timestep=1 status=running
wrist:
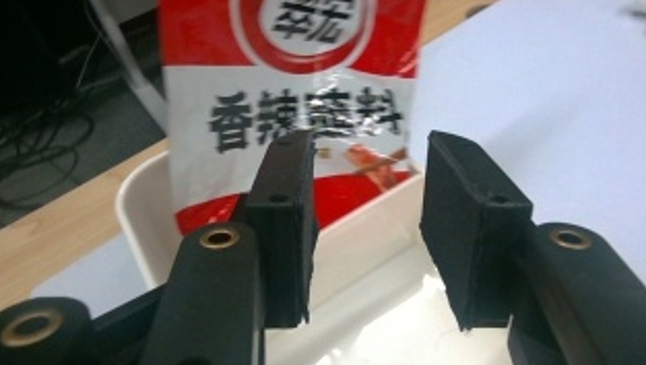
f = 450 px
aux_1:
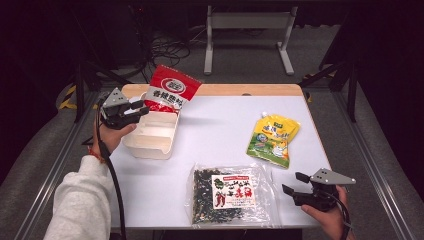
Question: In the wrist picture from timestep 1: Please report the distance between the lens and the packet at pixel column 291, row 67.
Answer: 217 mm

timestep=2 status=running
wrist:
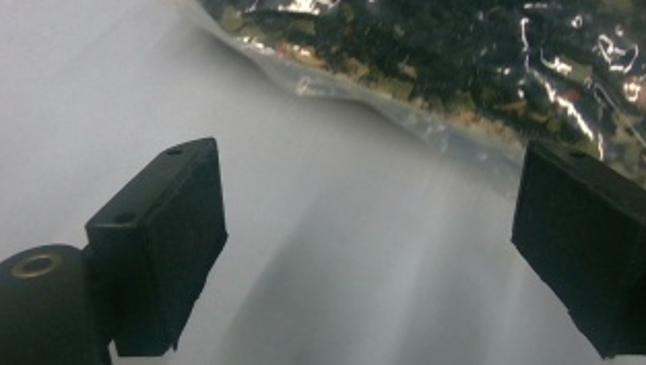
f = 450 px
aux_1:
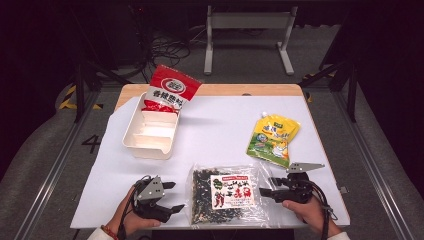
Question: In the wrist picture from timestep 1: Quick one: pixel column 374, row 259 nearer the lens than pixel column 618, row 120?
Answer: yes

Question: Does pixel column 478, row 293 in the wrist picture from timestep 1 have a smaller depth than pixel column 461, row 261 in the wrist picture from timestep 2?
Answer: yes

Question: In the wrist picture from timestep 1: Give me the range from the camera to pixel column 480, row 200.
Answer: 79 mm

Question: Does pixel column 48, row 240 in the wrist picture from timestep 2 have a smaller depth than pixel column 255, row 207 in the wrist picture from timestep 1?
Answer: no

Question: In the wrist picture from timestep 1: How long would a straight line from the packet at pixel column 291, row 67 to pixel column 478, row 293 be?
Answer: 160 mm

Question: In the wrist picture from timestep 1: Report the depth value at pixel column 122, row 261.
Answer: 299 mm

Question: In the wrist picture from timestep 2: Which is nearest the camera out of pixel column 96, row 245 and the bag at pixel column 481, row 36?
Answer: pixel column 96, row 245

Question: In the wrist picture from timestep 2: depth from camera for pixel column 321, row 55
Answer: 136 mm

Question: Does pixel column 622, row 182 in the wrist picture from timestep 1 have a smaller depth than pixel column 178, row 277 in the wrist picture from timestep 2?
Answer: no

